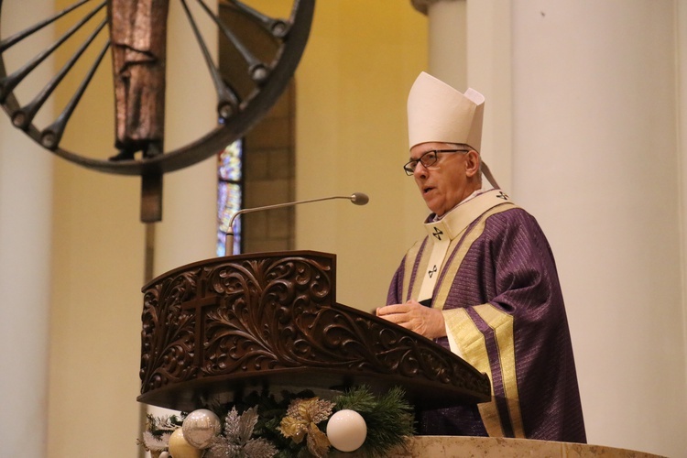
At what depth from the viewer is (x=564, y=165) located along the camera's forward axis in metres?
11.8

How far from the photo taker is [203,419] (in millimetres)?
6422

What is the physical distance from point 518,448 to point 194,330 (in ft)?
2.86

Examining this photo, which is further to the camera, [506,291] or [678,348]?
[678,348]

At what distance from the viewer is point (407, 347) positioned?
21.2 feet

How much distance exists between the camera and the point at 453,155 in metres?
9.23

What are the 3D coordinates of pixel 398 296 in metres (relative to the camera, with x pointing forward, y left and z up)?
(9.76, -0.21, -0.26)

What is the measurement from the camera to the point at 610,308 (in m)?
11.4

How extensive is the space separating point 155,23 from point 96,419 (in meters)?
11.3

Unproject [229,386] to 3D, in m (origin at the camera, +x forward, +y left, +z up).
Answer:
(6.43, 0.29, -0.40)

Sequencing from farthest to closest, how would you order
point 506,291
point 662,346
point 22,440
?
point 22,440 > point 662,346 > point 506,291

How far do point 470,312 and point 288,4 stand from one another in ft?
43.3

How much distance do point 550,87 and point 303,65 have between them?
942 cm

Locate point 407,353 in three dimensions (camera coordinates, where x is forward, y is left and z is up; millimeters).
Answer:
(6461, -162, -315)

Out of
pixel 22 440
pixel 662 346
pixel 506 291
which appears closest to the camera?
pixel 506 291

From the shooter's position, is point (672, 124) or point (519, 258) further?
point (672, 124)

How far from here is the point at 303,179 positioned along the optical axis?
69.9 ft

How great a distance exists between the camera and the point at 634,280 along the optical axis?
11.5 metres

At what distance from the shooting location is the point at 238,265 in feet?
21.0

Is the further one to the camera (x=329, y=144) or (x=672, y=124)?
(x=329, y=144)

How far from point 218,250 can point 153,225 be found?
238 cm

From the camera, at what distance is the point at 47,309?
49.9 feet

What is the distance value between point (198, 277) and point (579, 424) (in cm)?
188
